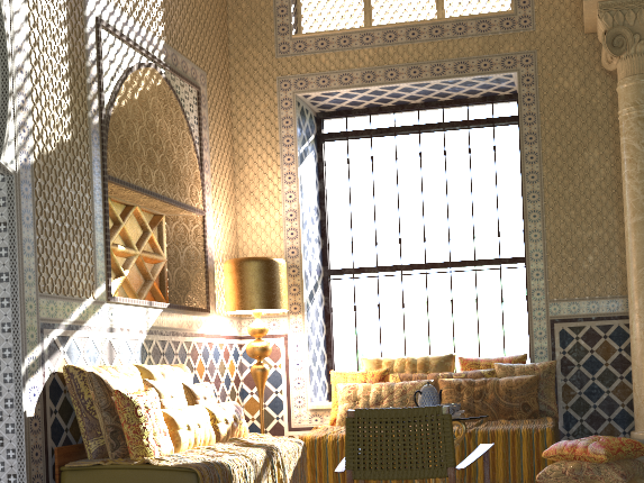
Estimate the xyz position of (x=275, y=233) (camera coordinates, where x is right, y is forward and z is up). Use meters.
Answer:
(-0.58, 12.82, 0.10)

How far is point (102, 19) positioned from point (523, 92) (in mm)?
5047

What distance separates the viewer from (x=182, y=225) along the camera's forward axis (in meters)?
11.7

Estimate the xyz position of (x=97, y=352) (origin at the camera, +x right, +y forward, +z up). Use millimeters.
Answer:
(-2031, 9177, -1012)

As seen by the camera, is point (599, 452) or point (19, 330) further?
point (599, 452)

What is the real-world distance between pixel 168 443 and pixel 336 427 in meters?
3.30

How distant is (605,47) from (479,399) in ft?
13.5

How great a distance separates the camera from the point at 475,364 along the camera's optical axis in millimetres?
11766

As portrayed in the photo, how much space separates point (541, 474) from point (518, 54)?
5.35 meters

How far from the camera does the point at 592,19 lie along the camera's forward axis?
11583 millimetres

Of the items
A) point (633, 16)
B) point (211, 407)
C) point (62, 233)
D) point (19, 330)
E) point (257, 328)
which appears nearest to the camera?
point (19, 330)

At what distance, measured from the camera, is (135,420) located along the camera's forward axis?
823 cm

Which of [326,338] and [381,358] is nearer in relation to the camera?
[381,358]

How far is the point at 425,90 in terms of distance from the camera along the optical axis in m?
12.9

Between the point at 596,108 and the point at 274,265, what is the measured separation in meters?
4.27

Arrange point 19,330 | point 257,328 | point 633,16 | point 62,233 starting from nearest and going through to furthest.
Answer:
point 19,330, point 62,233, point 633,16, point 257,328

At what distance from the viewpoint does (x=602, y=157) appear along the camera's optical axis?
11.8m

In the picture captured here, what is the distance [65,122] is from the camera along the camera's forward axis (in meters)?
9.05

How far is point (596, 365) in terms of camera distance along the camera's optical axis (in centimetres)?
1155

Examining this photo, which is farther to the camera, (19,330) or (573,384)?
(573,384)

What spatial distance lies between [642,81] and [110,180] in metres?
5.74

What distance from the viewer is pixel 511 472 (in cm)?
1038

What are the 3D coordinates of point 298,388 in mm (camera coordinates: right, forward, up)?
(-300, 12502, -1847)
